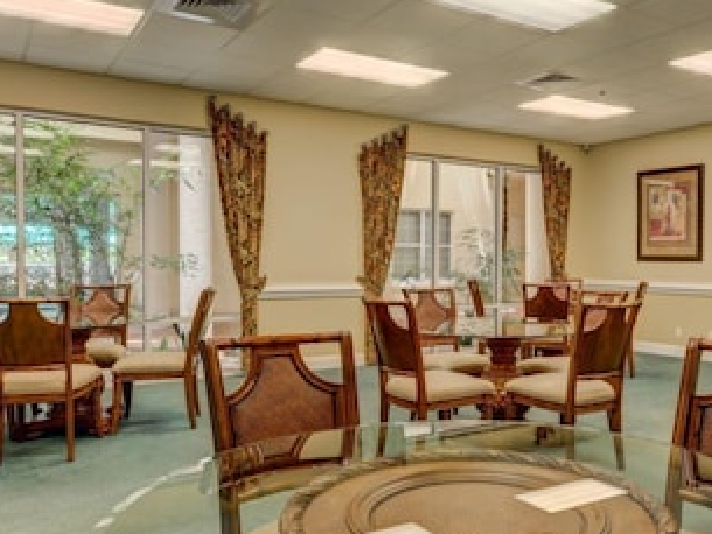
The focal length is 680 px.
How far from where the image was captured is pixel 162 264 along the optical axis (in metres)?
6.49

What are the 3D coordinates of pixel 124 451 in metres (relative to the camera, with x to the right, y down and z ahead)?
(-1.31, 1.05, 4.13)

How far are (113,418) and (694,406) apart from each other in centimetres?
362

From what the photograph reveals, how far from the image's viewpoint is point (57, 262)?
19.7ft

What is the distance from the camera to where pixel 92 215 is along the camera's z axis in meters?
6.16

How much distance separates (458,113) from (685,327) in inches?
139

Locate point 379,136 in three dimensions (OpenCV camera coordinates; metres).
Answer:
(0.27, -1.40, 7.22)

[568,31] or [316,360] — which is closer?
[568,31]

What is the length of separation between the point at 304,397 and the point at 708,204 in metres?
6.58

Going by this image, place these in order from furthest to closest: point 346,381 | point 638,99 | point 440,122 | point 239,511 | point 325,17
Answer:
point 440,122
point 638,99
point 325,17
point 346,381
point 239,511

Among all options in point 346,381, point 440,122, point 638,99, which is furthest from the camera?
point 440,122

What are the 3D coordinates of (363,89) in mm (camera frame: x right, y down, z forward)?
(82, -1594, 6087)

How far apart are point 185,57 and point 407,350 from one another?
311 cm

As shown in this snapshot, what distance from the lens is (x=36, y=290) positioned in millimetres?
5884

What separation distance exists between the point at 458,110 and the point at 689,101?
2227 millimetres

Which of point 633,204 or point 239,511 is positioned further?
point 633,204

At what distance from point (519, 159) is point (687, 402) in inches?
260

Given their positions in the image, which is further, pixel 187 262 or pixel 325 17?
pixel 187 262

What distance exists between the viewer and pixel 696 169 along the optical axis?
24.1 ft

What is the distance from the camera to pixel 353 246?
713 cm

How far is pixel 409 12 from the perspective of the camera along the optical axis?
414cm

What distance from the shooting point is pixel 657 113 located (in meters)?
6.68

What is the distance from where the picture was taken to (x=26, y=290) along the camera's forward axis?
5.83m
